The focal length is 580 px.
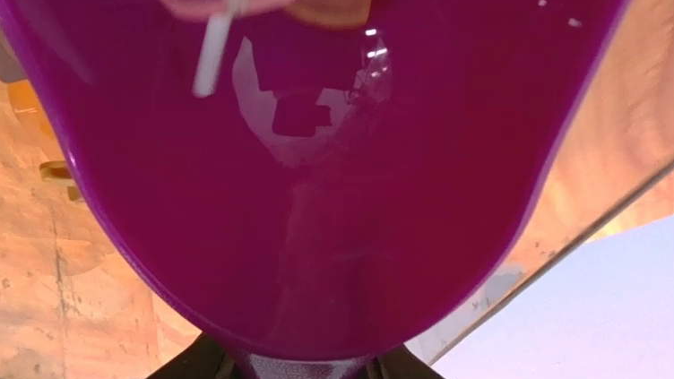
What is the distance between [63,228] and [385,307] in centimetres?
12.1

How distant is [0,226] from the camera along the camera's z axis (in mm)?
160

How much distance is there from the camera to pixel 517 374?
381 mm

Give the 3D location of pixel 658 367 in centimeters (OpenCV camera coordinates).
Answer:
(19.2, 10.7, 34.7)

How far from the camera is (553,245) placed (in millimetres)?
319

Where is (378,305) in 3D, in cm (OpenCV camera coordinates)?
(0.7, 1.9, 9.2)

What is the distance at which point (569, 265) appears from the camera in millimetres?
378

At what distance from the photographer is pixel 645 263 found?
0.362m

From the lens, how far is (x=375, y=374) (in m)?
0.089

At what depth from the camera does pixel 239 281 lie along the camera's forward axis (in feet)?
0.297

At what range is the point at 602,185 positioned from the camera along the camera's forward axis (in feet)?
0.823
